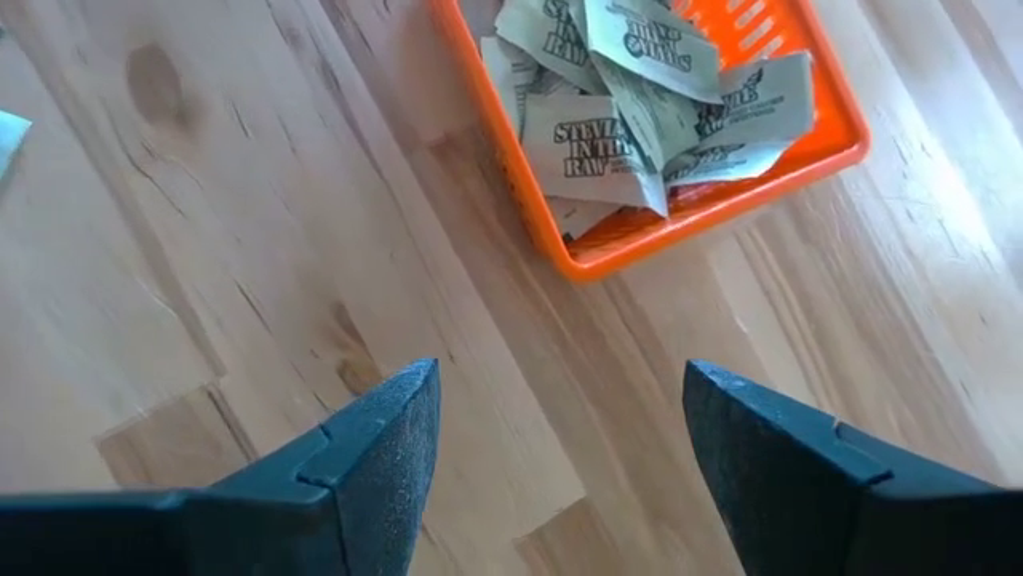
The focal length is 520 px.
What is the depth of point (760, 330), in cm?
21.3
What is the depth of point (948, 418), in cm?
22.4
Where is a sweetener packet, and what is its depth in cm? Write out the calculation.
Location: (592, 167)
Opposite edges: (589, 201), (607, 97)
Size in the image = sqrt((607 - 589)^2 + (201 - 97)^2) = 106 px
Real size: about 3.4 cm
Depth = focal length * real size / size in the image = 520 * 3.4 / 106 = 16.7 cm
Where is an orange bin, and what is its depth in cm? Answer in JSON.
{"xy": [758, 29], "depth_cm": 17.9}
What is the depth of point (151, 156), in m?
0.179
